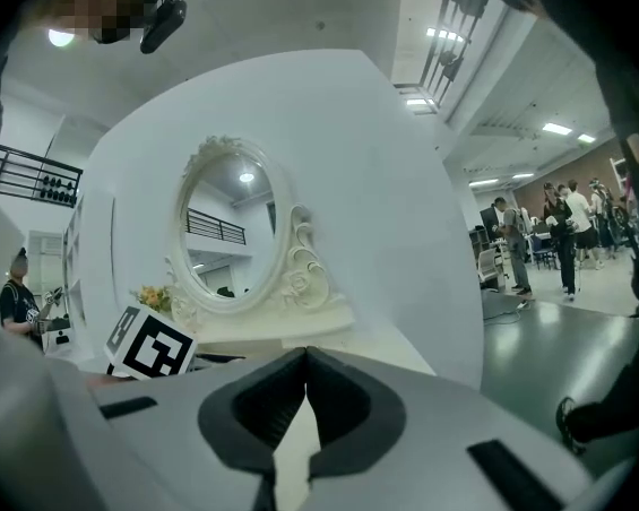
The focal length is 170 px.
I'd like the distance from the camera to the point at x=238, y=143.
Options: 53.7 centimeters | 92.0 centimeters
53.7 centimeters

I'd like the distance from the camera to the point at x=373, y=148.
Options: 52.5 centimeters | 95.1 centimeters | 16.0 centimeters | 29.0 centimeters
52.5 centimeters

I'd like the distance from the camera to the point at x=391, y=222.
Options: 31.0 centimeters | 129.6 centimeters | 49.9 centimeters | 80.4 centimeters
49.9 centimeters

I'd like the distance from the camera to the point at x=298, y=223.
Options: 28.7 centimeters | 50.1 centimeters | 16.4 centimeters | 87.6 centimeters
50.1 centimeters

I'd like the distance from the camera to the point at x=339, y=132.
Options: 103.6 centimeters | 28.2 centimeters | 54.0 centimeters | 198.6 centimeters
54.0 centimeters

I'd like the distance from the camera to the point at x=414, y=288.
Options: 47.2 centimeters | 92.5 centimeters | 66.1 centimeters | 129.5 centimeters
47.2 centimeters

